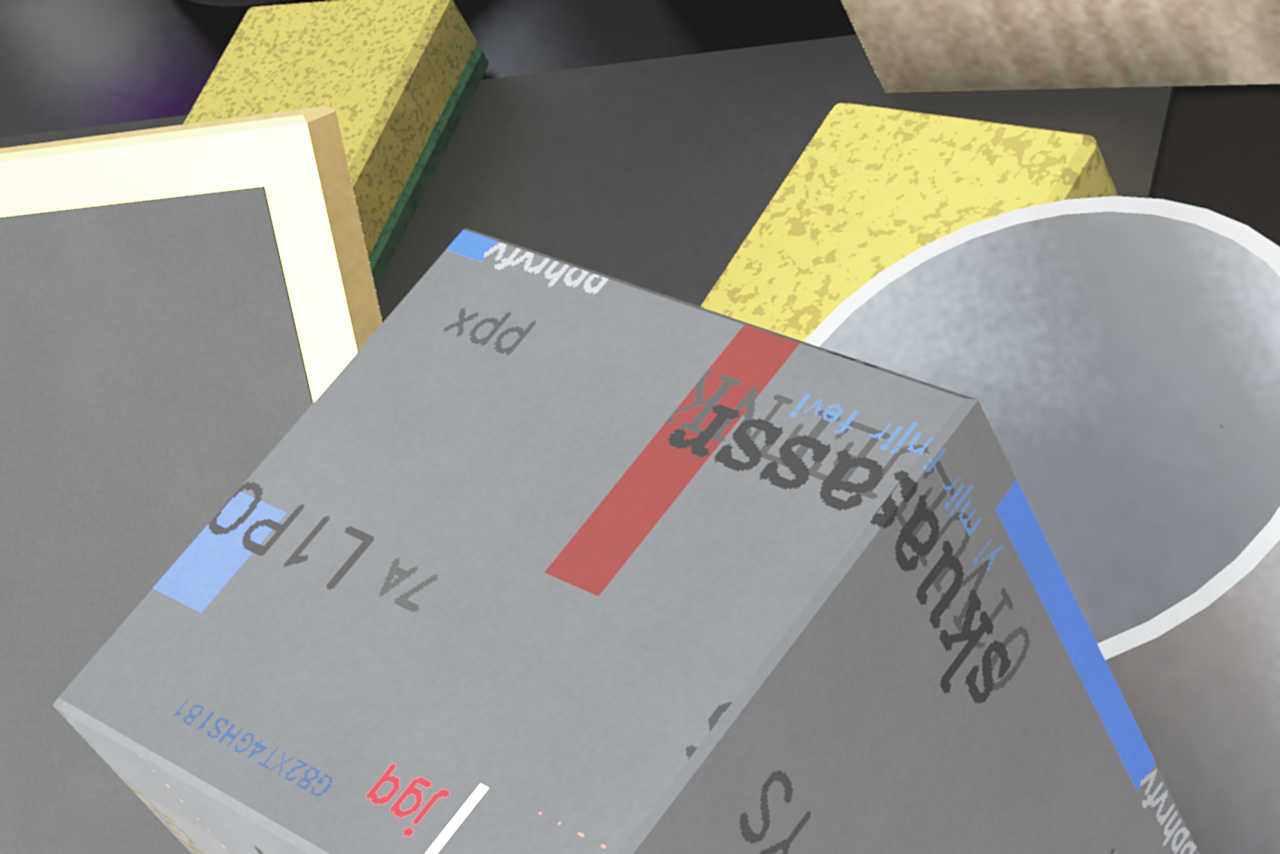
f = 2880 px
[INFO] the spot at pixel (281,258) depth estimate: 40.5 centimetres
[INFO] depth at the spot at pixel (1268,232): 56.2 centimetres
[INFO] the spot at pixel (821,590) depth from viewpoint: 26.2 centimetres
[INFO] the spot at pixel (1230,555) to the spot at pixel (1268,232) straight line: 11.4 centimetres
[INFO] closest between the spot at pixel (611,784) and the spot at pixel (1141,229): The spot at pixel (611,784)
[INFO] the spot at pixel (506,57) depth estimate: 69.9 centimetres
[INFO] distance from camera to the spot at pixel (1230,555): 46.8 centimetres
